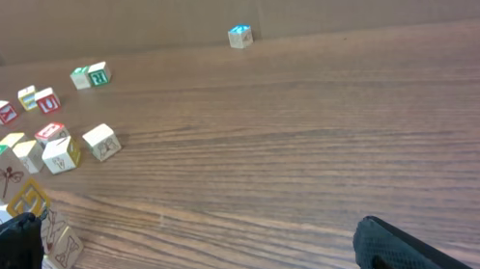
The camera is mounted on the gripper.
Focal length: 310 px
how far away is the plain wooden cube located at (99, 138) from the camera in this shot
Answer:
The plain wooden cube located at (99, 138) sits about 37.0 cm away.
For the plain wooden cube located at (99, 138), is its width over 5 cm?
Answer:
No.
